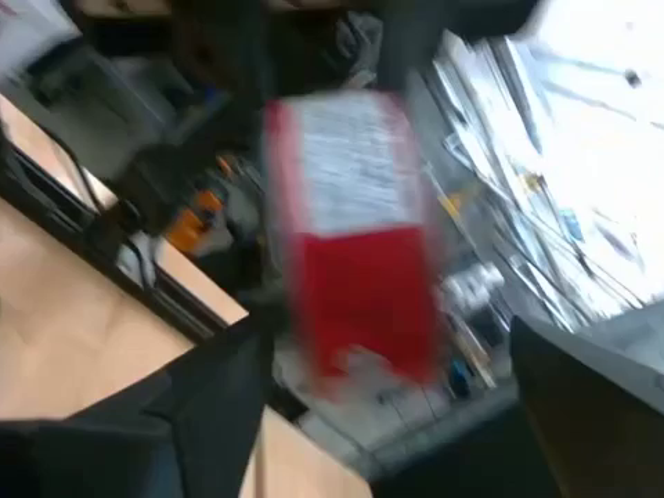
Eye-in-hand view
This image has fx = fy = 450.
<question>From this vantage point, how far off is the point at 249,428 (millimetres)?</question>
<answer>89 millimetres</answer>
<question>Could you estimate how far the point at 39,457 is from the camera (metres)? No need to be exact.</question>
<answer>0.04 metres</answer>
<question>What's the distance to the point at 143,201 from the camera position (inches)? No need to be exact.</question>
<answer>21 inches</answer>
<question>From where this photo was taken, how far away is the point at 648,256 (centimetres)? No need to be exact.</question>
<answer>369 centimetres</answer>
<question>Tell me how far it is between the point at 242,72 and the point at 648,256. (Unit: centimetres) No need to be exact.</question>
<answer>448 centimetres</answer>
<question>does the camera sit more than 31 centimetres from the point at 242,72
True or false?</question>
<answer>false</answer>
